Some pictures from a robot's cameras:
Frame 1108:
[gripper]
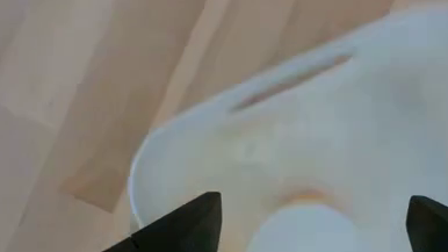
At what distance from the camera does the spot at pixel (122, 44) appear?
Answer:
22.0cm
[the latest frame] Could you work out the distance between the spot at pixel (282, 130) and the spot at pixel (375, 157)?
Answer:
5.2cm
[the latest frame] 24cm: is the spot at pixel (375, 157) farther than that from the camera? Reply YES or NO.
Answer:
NO
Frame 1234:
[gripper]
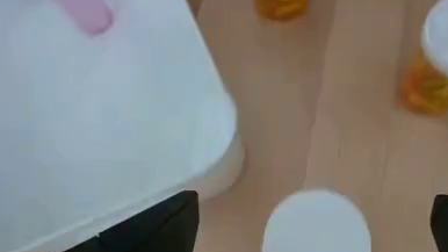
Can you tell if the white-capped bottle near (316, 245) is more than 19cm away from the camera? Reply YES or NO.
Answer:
NO
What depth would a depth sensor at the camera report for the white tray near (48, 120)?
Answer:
26.3cm
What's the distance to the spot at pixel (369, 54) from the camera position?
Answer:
23.9cm
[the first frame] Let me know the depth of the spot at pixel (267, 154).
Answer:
20.2cm
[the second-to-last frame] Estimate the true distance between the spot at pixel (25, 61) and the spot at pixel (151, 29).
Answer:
7.2cm
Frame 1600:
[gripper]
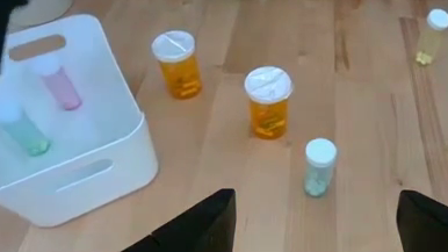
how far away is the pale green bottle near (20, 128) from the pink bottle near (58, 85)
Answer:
6.5cm
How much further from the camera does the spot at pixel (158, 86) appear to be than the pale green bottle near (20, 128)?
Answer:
8.9cm
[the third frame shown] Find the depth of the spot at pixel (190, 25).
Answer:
55.3cm
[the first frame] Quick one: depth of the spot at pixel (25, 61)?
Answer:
22.9cm
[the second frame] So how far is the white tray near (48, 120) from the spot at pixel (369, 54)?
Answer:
21.4cm
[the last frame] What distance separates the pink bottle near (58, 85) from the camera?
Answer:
43.2cm
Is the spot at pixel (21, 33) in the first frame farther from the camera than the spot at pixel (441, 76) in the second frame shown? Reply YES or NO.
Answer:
YES
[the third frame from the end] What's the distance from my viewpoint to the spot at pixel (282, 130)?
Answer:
20.1cm
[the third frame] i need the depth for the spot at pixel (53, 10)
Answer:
58.7cm
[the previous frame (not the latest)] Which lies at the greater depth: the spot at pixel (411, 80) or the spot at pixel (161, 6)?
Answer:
the spot at pixel (161, 6)
